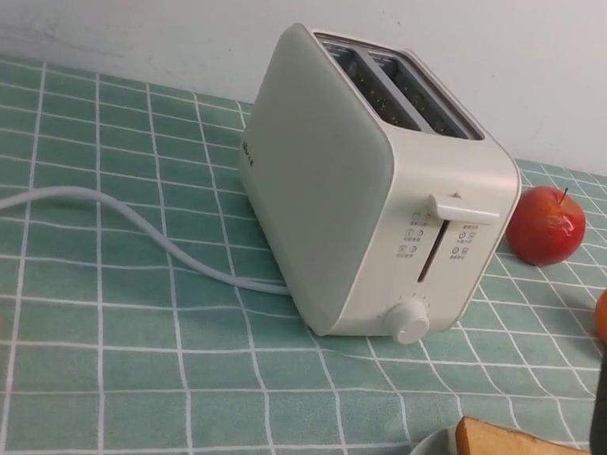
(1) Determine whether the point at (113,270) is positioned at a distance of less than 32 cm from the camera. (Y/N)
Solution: N.
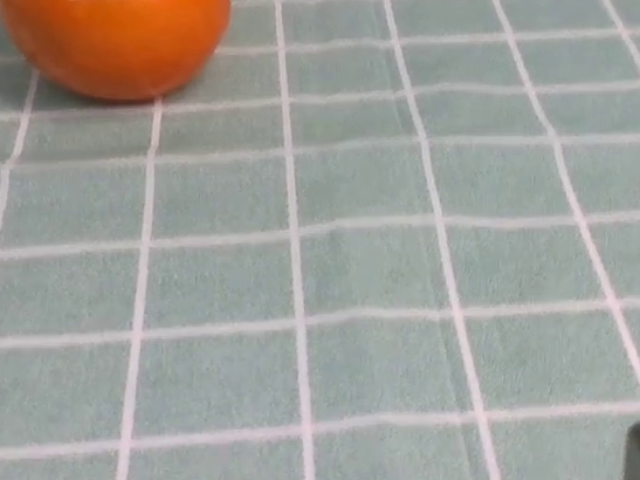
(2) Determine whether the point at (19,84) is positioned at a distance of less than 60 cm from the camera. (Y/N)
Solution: Y.
